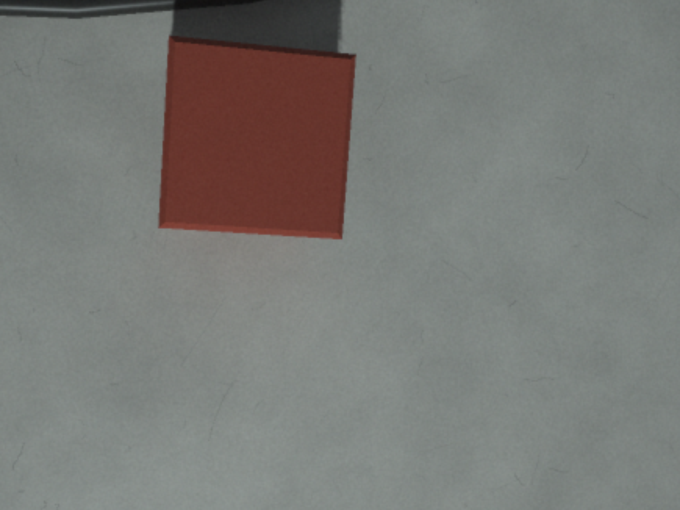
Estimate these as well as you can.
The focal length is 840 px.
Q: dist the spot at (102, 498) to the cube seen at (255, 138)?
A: About 10.8 cm apart.
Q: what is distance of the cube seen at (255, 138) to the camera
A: Approximately 18.1 cm.
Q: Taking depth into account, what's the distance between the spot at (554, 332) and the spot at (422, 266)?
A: That's roughly 4.4 cm.
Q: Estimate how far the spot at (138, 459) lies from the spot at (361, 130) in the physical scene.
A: approx 10.7 cm
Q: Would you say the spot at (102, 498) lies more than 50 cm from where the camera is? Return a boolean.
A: false
